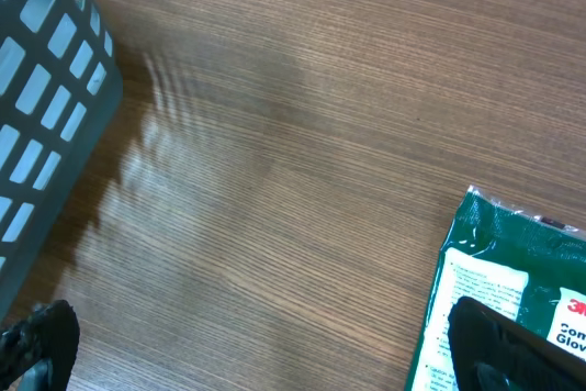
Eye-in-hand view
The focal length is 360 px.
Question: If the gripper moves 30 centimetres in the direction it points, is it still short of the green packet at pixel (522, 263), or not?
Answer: No.

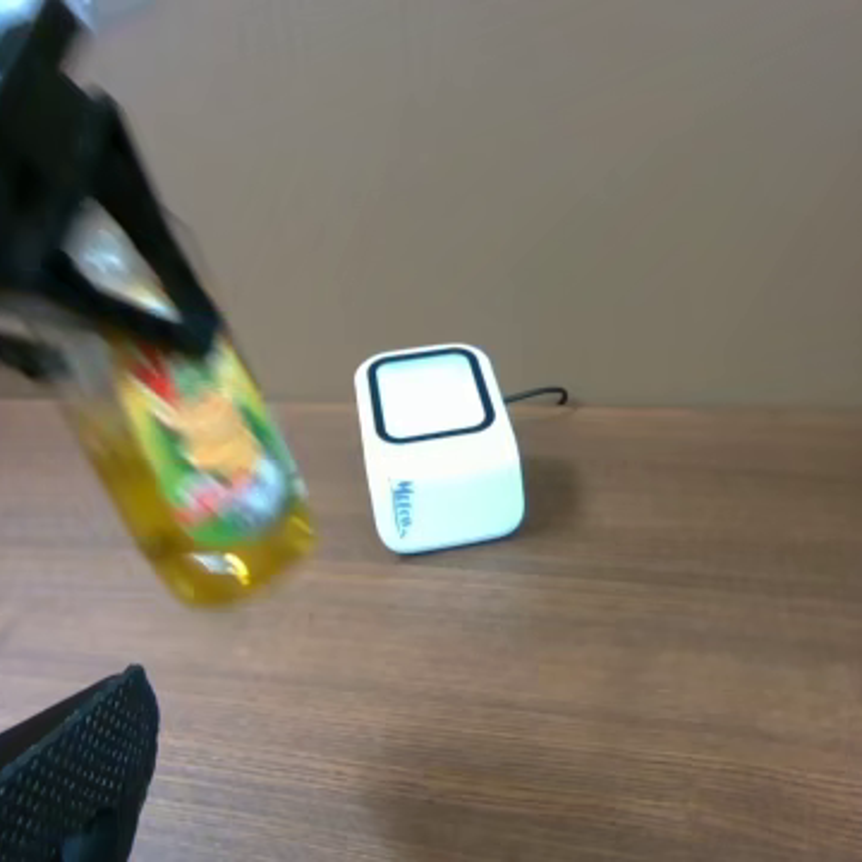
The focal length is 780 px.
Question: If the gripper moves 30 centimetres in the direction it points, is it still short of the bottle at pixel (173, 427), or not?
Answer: No.

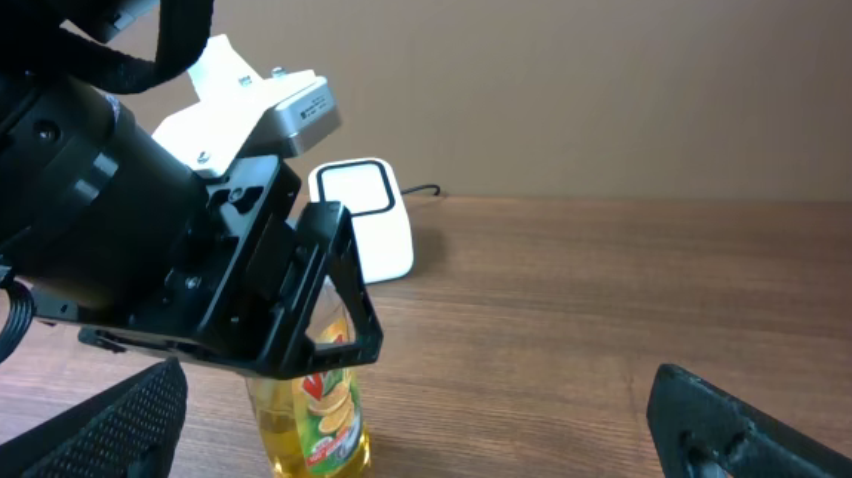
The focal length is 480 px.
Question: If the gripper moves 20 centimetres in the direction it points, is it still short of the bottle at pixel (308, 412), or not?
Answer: No.

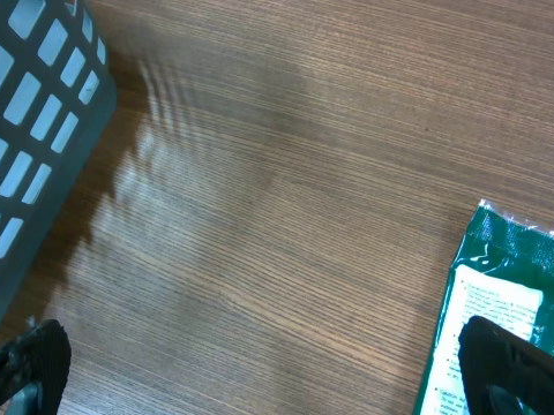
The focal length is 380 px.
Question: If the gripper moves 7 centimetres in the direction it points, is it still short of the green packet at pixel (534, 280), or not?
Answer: Yes.

